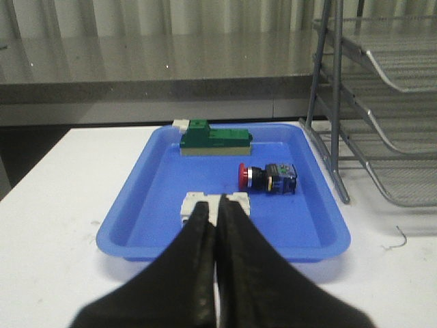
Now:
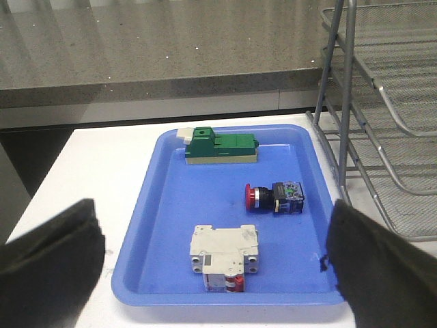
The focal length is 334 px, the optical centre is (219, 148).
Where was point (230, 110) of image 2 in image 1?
[225, 115]
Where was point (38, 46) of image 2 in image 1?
[44, 58]
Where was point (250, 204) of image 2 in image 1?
[243, 183]
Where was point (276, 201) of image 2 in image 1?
[269, 178]
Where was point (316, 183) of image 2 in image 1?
[309, 165]
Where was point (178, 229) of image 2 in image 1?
[169, 205]
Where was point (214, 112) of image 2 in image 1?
[209, 117]
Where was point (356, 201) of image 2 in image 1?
[349, 186]
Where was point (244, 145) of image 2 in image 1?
[239, 137]
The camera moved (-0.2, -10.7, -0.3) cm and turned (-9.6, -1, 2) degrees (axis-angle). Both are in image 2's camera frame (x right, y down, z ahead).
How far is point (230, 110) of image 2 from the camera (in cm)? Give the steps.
In image 1: (225, 115)
Lens distortion: small
Corrected for the turn = (225, 115) rotated by (9.6, 1, -2) degrees = (229, 57)
Parallax in y = 57 − 110 = -53 px
Pixels from centre = 57 − 148 = -91 px
Depth = (focal length × move down − pixels from centre × move ahead) ÷ parallax = (334 × (-10.7) − (-91) × (-0.3)) ÷ (-53) = (-3573.8 − 27.3) ÷ (-53) = -3601.1 ÷ (-53) = 67.9 cm
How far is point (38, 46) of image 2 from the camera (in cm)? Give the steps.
In image 1: (44, 58)
Lens distortion: small
Corrected for the turn = (44, 58) rotated by (9.6, 1, -2) degrees = (37, 2)
Parallax in y = 2 − 46 = -44 px
Pixels from centre = 2 − 148 = -146 px
Depth = (focal length × move down − pixels from centre × move ahead) ÷ parallax = (334 × (-10.7) − (-146) × (-0.3)) ÷ (-44) = (-3573.8 − 43.8) ÷ (-44) = -3617.6 ÷ (-44) = 82.2 cm
